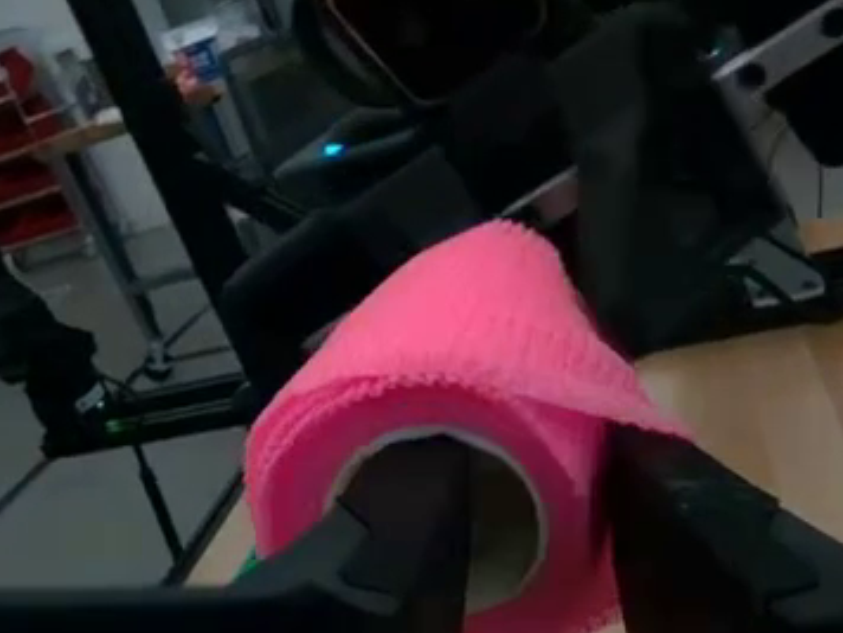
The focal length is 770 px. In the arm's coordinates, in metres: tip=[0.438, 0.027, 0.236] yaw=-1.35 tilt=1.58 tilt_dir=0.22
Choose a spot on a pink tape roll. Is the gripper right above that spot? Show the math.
Pink tape roll: pixel (470, 354)
Going straight down, the gripper lands: below the picture
Gap right in the picture ≈ -0.004 m
Gap up in the picture ≈ -0.011 m (measured in the arm's xy plane; from this camera angle, the point appears above the landing spot)
Picture right, in the arm's axes = (cos(yaw), sin(yaw)) = (cos(-1.35), sin(-1.35)) = (0.219, -0.976)
Picture up, in the arm's axes = (-sin(yaw), cos(yaw)) = (0.976, 0.219)
Move = gap right * picture right + gap up * picture up = -0.004 * (0.219, -0.976) + (-0.011) * (0.976, 0.219) = (-0.012, 0.001) m
New position = tip + move = (0.438, 0.027) + (-0.012, 0.001) = (0.426, 0.028) m
Distance to move = sqrt((-0.012)^2 + 0.001^2) = 0.012 m
Lined up (within 0.02 m)? 0.012 < 0.02, so yes
